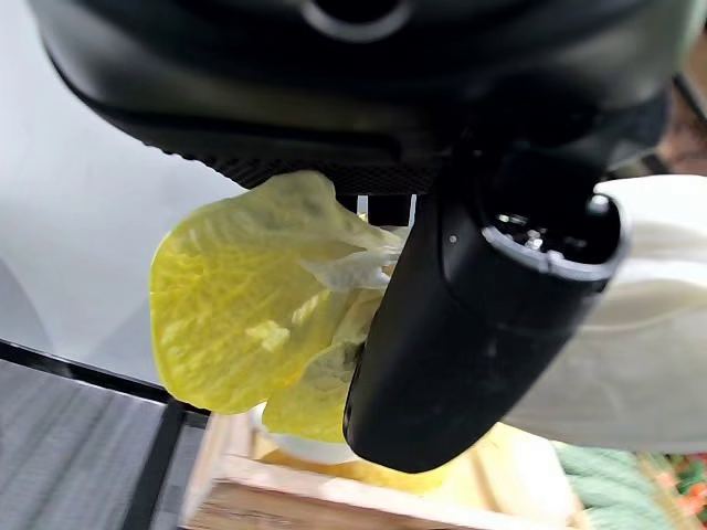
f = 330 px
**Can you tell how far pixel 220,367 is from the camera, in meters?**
0.097 meters, roughly.

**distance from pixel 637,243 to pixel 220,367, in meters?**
That's roughly 0.111 meters.

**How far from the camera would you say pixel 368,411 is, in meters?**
Depth: 0.083 meters.

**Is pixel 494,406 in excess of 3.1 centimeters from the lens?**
yep

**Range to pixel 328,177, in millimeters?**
It's about 80 millimeters away.

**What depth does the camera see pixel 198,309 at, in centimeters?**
The camera is 9.3 centimeters from pixel 198,309.

